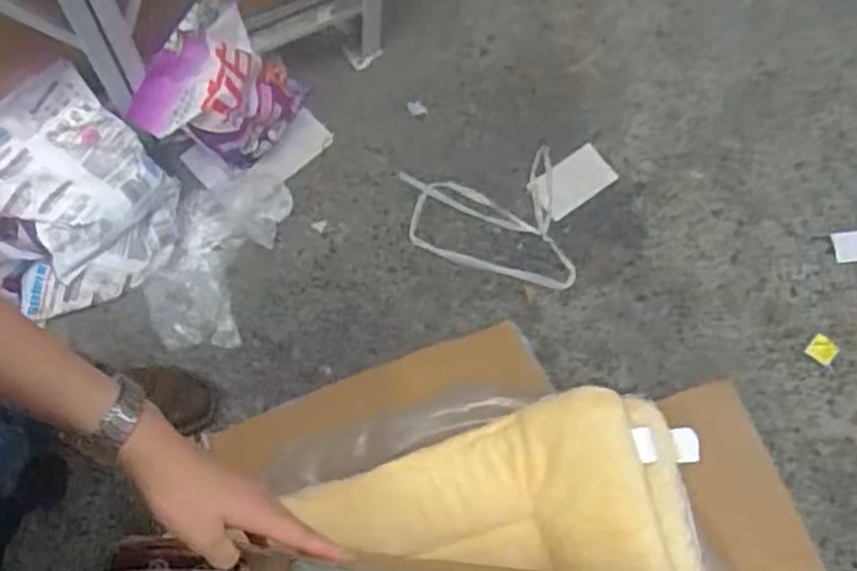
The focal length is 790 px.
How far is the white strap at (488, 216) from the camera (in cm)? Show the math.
Edge pixels: (398, 175), (573, 284)
Actual size ≈ 32.7 cm
Size in the image = √((573 − 398)² + (284 − 175)²) = 206 px
Distance = focal length × actual size / size in the image = 790 × 32.7 / 206 = 125.4 cm
